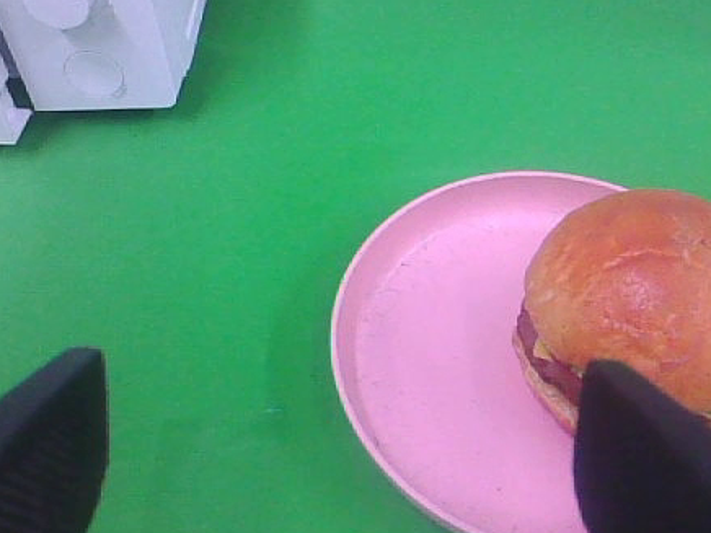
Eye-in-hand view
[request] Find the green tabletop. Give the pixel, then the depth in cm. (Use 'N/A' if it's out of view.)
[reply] (398,33), 56.9 cm
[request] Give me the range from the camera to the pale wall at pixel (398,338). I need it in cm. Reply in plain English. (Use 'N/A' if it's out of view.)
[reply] N/A
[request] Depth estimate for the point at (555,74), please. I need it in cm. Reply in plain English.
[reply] The point at (555,74) sits 53.4 cm from the camera.
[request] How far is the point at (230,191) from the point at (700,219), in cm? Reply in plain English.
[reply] Straight-line distance, the point at (230,191) to the point at (700,219): 26.8 cm.
